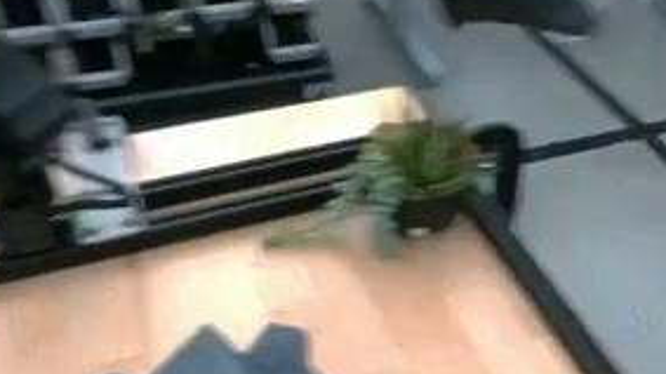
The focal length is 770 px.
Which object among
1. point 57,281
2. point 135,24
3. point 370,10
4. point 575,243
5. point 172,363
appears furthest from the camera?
point 370,10

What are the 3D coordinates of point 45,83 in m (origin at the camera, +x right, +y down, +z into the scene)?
(-0.208, -0.074, 0.640)

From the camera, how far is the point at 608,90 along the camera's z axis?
268.3 cm

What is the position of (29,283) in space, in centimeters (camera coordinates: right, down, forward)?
(-24.7, 8.4, 69.5)

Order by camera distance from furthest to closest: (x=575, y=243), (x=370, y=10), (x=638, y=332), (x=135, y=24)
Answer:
(x=370, y=10) → (x=135, y=24) → (x=575, y=243) → (x=638, y=332)

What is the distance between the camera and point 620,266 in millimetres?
1943

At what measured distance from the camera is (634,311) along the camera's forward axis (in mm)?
1802

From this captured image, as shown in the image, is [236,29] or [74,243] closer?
[74,243]

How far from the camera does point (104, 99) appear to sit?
2.44 metres

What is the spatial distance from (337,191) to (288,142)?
0.11m

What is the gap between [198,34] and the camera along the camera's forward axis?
2.50 m

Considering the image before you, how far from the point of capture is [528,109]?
8.537ft

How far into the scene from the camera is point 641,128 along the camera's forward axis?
247.3cm

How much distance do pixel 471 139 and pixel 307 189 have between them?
0.17 meters

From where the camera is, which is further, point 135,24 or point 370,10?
point 370,10

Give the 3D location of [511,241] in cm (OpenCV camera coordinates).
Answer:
(16.1, 4.7, 66.8)

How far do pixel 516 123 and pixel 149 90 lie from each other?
114.5 centimetres

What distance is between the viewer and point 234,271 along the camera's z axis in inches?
27.05

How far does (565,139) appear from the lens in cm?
244.6

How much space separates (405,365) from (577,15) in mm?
320

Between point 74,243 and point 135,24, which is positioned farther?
point 135,24

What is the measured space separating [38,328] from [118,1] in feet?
6.14

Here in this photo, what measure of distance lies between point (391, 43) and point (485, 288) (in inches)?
96.59
